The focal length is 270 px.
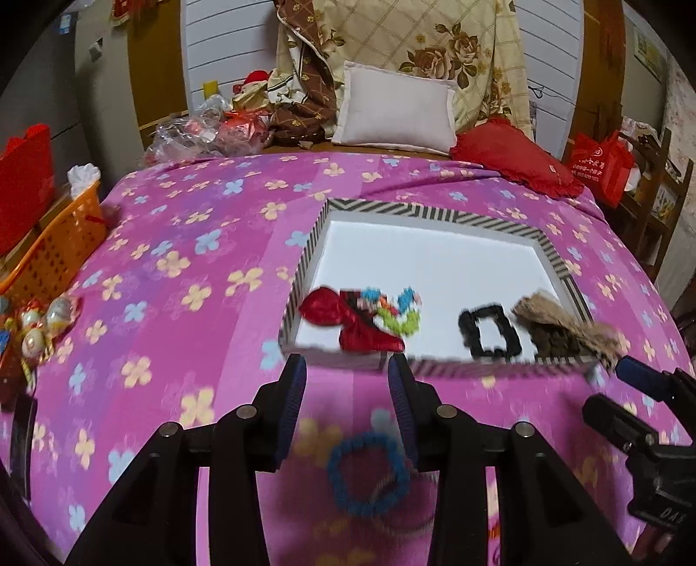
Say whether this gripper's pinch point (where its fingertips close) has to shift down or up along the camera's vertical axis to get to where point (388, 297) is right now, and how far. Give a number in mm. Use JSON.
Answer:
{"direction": "up", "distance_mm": 29}

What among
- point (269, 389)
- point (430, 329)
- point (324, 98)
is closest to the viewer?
point (269, 389)

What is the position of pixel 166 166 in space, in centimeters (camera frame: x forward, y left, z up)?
(57.5, 52.1, 35.9)

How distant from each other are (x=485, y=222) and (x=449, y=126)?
615 millimetres

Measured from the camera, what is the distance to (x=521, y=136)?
0.606 m

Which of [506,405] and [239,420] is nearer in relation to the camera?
[239,420]

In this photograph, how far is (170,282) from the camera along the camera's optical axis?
0.282 meters

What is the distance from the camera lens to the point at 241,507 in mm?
41

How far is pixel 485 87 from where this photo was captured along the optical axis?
0.647 meters

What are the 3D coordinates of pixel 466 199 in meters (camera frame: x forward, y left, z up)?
(0.444, -0.221, 0.174)

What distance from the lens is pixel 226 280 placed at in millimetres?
287

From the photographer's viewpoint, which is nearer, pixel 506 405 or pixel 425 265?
pixel 506 405

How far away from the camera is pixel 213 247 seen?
0.323 metres

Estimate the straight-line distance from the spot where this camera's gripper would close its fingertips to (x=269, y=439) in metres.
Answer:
0.067

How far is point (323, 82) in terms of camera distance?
0.696 meters

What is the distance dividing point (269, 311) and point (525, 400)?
10.32 inches

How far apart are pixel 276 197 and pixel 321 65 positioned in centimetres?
63.0

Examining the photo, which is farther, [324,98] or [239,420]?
[324,98]

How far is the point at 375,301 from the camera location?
0.794 ft

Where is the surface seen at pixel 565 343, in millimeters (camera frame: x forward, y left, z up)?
(196, -214, -50)

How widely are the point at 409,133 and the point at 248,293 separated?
72.4 cm

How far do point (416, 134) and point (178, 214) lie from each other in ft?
2.291

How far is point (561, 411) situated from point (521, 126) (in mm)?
1006

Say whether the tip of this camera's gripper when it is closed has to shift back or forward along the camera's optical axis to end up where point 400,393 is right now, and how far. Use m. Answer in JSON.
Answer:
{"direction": "back", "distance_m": 0.037}

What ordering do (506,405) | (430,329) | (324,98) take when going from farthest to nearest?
(324,98), (430,329), (506,405)

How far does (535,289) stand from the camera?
0.932 feet

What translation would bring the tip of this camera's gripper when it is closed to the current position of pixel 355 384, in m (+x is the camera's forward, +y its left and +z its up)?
(0.078, -0.006, -0.040)
